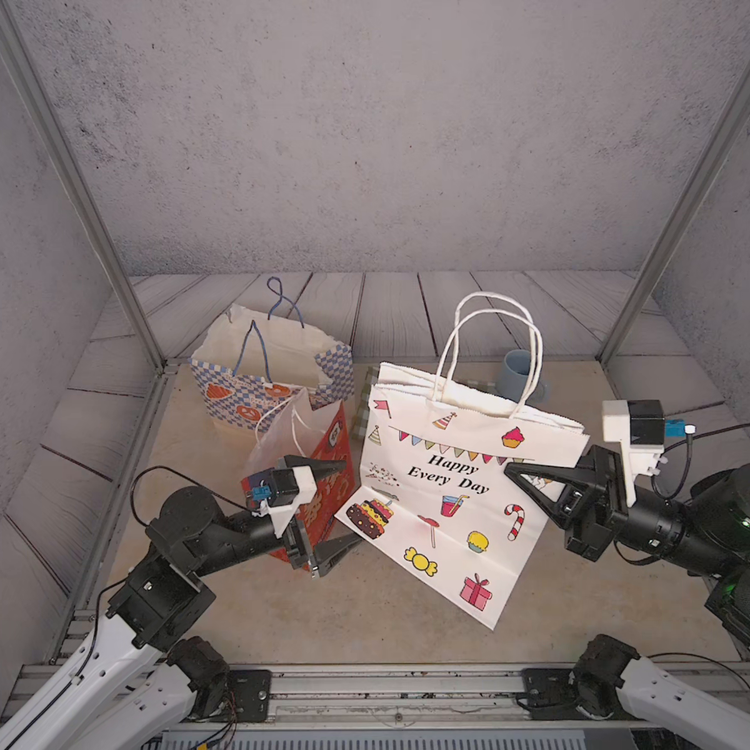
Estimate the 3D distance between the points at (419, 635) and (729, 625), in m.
0.506
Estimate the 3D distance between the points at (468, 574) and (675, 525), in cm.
21.2
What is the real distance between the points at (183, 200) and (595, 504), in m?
0.910
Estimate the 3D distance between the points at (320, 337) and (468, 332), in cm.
48.4
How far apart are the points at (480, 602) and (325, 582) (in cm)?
42.3
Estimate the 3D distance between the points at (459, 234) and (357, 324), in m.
0.327
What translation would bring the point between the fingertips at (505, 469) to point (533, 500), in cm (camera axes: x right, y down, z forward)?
2.6, 3.1, -0.4
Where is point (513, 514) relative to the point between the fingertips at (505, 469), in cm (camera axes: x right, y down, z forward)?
1.5, 5.2, 2.2
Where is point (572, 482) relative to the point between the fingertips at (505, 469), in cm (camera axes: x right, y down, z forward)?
5.0, 0.7, -3.8
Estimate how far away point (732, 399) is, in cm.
85.9
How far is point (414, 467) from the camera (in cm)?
50.9
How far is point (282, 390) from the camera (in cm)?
86.0
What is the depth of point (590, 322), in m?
1.191
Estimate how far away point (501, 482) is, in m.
0.484
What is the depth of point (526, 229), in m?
1.003
